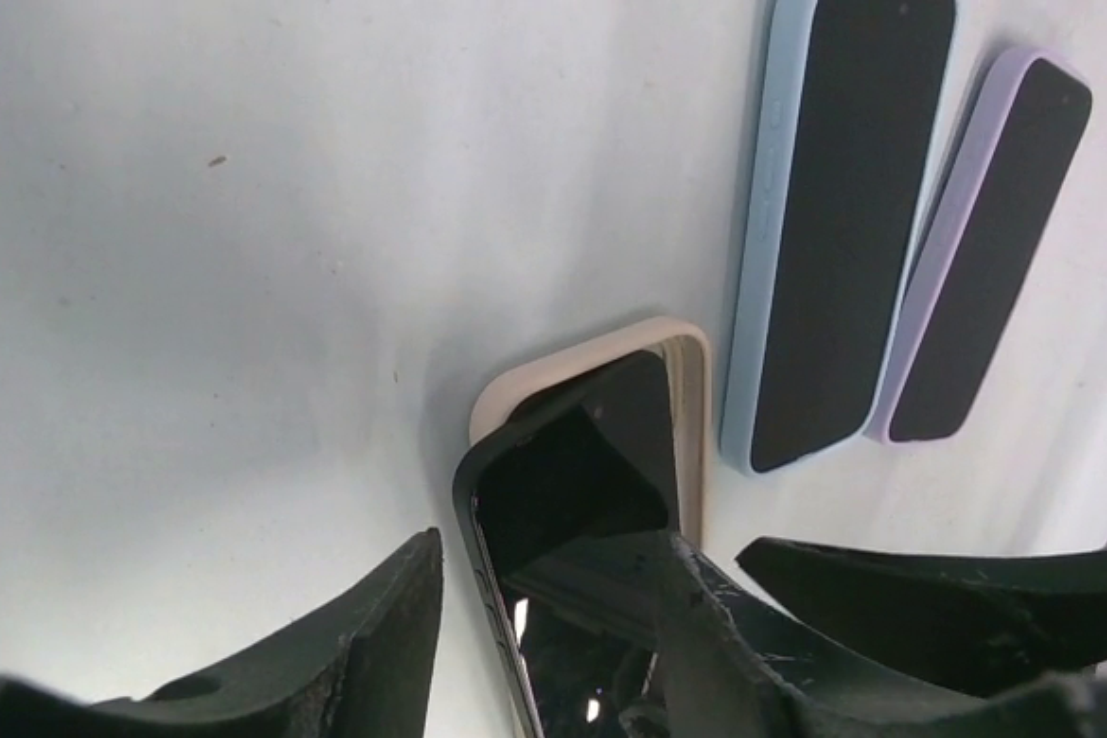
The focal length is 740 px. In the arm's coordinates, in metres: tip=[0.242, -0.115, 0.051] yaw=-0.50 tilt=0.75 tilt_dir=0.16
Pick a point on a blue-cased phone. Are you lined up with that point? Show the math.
Blue-cased phone: at (841, 228)
Going straight down, the gripper lands at: (477, 497)
Gap right in the image ≈ 0.138 m
Gap up in the image ≈ 0.046 m
Image right, in the arm's axes = (cos(yaw), sin(yaw)) = (cos(-0.50), sin(-0.50)) = (0.878, -0.479)
Image up, in the arm's axes = (-sin(yaw), cos(yaw)) = (0.479, 0.878)
Move = gap right · image right + gap up · image up = 0.138 · (0.878, -0.479) + 0.046 · (0.479, 0.878) = (0.143, -0.026) m
New position = tip + move = (0.242, -0.115) + (0.143, -0.026) = (0.385, -0.141) m
Distance to move = √(0.143² + (-0.026)²) = 0.145 m
Lined up (within 0.02 m)? 0.145 ≥ 0.02, so no
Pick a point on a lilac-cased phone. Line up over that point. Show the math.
Lilac-cased phone: at (992, 228)
Going straight down, the gripper lands at: (477, 497)
Gap right in the image ≈ 0.238 m
Gap up in the image ≈ 0.036 m
Image right, in the arm's axes = (cos(yaw), sin(yaw)) = (cos(-0.50), sin(-0.50)) = (0.878, -0.479)
Image up, in the arm's axes = (-sin(yaw), cos(yaw)) = (0.479, 0.878)
Move = gap right · image right + gap up · image up = 0.238 · (0.878, -0.479) + 0.036 · (0.479, 0.878) = (0.226, -0.082) m
New position = tip + move = (0.242, -0.115) + (0.226, -0.082) = (0.468, -0.197) m
Distance to move = √(0.226² + (-0.082)²) = 0.240 m
Lined up before the move (within 0.02 m)? 0.240 ≥ 0.02, so no
